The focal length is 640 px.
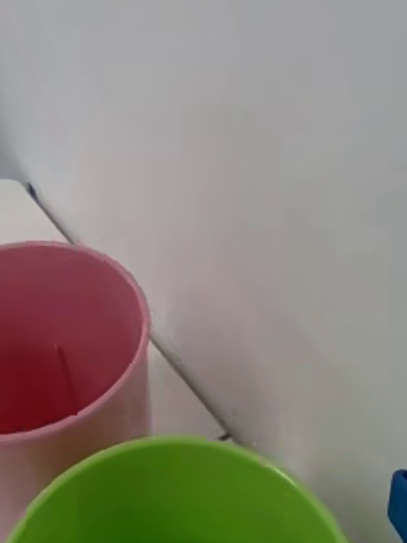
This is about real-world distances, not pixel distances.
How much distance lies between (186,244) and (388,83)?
0.848 feet

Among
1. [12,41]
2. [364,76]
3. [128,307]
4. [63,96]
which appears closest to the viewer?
[364,76]

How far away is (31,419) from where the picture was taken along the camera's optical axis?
0.531 m

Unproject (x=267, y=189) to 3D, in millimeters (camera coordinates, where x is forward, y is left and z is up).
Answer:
(412, -39, 51)

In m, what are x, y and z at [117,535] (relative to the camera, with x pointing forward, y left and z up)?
(0.360, 0.051, -0.155)

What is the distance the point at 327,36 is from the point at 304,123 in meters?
0.051

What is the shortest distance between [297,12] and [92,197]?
391 mm

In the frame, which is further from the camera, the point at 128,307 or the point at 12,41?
the point at 12,41

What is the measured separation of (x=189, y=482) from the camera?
0.344m

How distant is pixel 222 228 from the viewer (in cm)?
47.8

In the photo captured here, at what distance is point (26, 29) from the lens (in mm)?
664

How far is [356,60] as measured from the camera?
313 mm

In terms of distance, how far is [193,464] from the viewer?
335 millimetres

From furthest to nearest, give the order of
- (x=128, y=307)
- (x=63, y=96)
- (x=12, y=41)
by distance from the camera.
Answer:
(x=12, y=41)
(x=63, y=96)
(x=128, y=307)

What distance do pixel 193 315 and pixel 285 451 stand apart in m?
0.143

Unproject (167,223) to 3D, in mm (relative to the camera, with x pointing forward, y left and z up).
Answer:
(552, 32, 40)

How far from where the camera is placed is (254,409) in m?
0.539

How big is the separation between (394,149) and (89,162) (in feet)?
1.325

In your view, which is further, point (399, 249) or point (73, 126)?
point (73, 126)

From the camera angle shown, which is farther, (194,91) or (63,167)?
(63,167)

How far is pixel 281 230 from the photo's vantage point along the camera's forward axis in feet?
1.361

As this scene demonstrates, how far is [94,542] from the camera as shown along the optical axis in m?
0.349

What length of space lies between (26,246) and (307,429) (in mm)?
245
